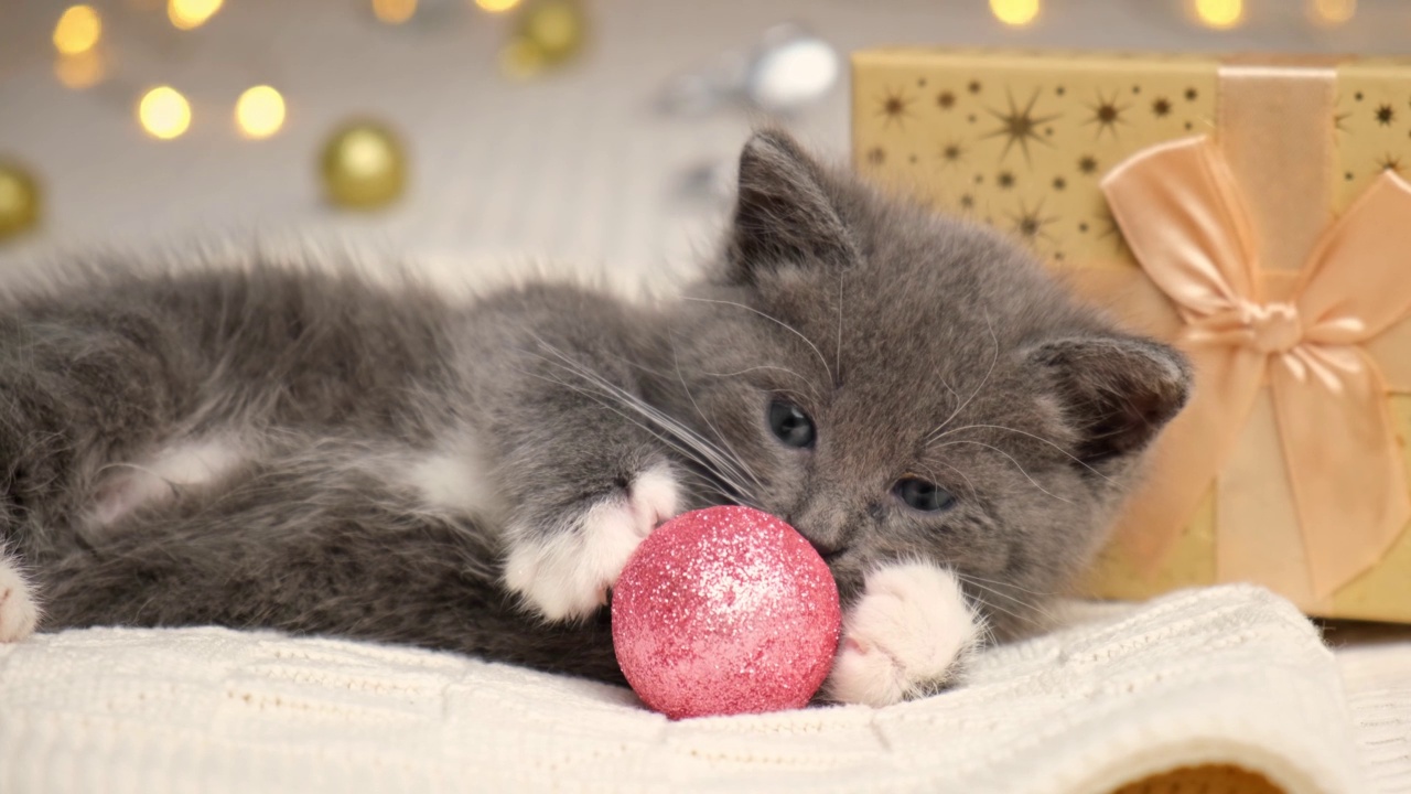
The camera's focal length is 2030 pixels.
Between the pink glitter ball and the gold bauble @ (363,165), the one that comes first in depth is the pink glitter ball.
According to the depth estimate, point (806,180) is 40.2 cm from the camera.
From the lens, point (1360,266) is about 43.0 cm away.
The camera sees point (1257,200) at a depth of 43.8 cm.
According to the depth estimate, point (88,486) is 40.4 cm from the camera.
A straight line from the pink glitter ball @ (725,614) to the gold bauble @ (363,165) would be 35.3 cm long.
